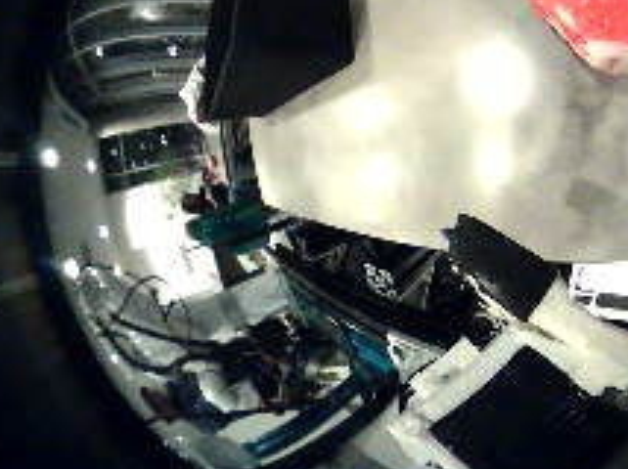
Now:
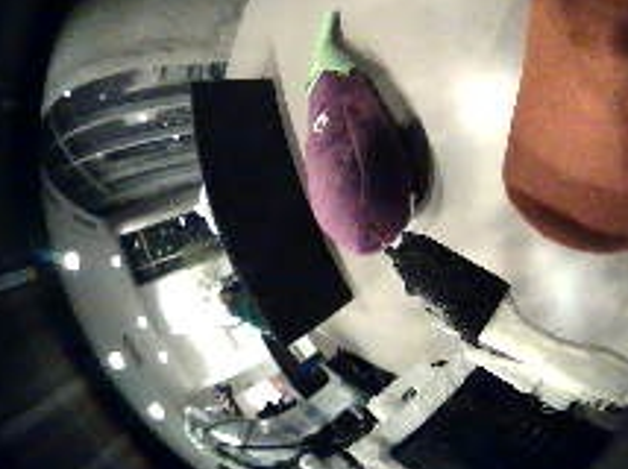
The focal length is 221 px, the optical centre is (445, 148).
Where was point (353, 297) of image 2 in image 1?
[353, 58]
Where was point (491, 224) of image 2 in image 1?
out of view
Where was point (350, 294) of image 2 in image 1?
[351, 51]
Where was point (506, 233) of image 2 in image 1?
out of view
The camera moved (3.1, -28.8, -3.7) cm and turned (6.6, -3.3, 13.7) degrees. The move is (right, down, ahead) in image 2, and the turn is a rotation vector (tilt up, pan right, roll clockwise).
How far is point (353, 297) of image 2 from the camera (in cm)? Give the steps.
In image 1: (353, 58)
Lens distortion: too large to triangulate
Estimated depth ≈ 29.2 cm
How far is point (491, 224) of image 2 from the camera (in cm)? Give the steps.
In image 1: out of view, so can't triangulate
Estimated depth ≈ 15.7 cm
